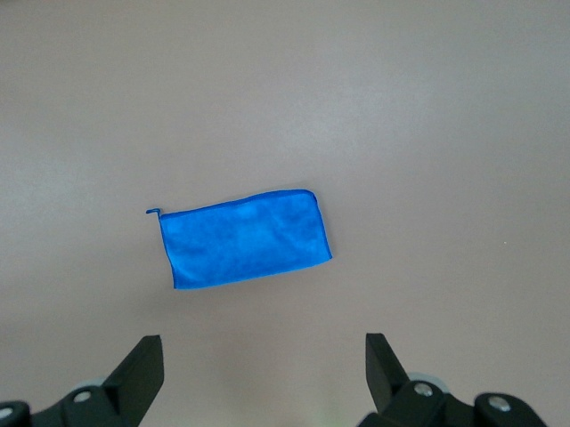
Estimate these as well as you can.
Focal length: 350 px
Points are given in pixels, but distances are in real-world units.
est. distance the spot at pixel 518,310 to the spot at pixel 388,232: 0.29m.
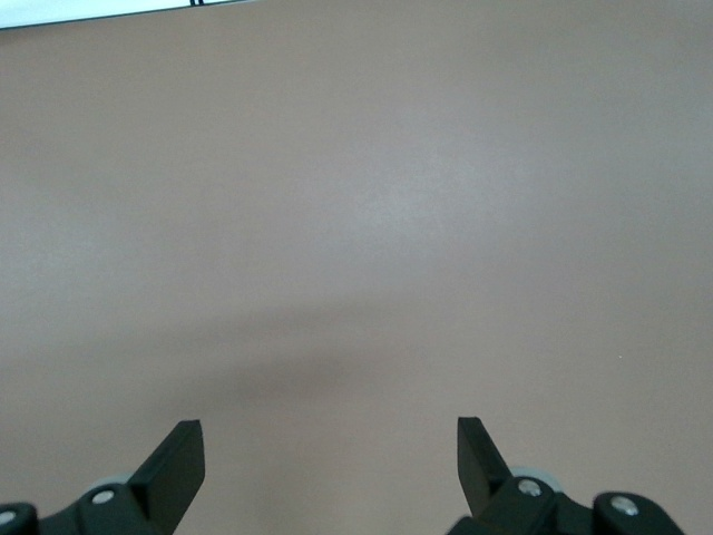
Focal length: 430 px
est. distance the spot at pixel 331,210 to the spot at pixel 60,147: 0.41m.
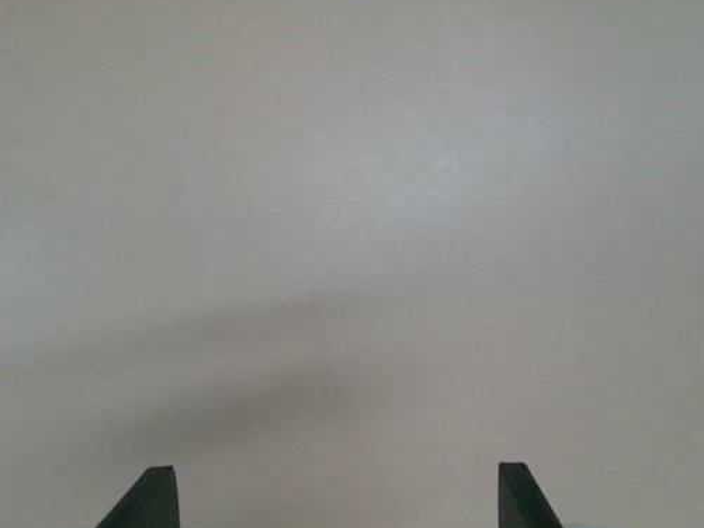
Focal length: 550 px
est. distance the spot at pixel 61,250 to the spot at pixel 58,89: 0.17m.
